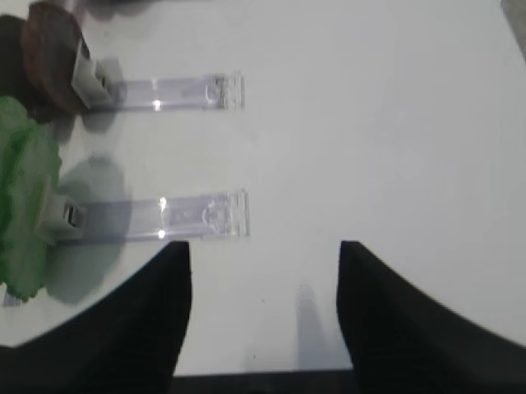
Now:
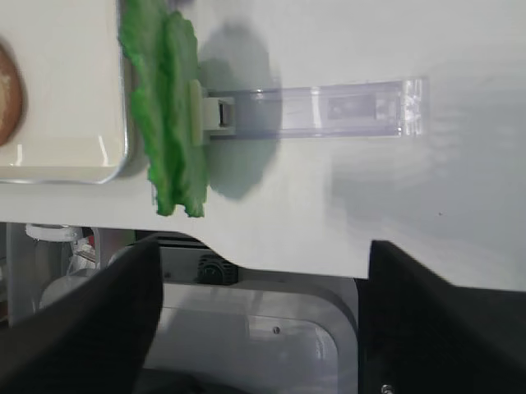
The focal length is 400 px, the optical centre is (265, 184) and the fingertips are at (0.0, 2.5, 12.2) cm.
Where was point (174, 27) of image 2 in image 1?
[36, 135]
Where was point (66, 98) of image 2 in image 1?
out of view
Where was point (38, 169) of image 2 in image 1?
out of view
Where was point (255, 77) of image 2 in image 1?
[110, 195]
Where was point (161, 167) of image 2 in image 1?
out of view
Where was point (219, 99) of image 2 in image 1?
[69, 200]
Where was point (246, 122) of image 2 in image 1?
[95, 228]
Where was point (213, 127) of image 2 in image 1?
[57, 221]
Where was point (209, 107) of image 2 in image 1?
[55, 201]
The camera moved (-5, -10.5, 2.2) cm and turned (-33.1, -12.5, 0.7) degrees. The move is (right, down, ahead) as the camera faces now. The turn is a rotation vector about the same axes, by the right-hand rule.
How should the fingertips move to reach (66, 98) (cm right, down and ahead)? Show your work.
Same point in image 1: out of view, so can't triangulate
Depth by eye: about 31.2 cm
Right of the camera = (x - centre x) * depth / focal length = (66 - 265) * 31.2 / 400 = -15.5 cm
Down from the camera = (y - centre y) * depth / focal length = (98 - 184) * 31.2 / 400 = -6.7 cm
Offset = (right, down, depth) - fingertips = (-15.5, -6.7, 31.2) - (0.0, 2.5, 12.2) = (-15.5, -9.2, 19.0) cm
Between the fingers? no
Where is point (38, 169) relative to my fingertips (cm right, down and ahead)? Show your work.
Same point in image 1: out of view, so can't triangulate
Depth by eye: about 32.0 cm
Right of the camera: about -18.0 cm
Down from the camera: about -1.2 cm
Offset = (right, down, depth) - fingertips = (-18.0, -1.2, 32.0) - (0.0, 2.5, 12.2) = (-18.0, -3.7, 19.8) cm
Between the fingers? no
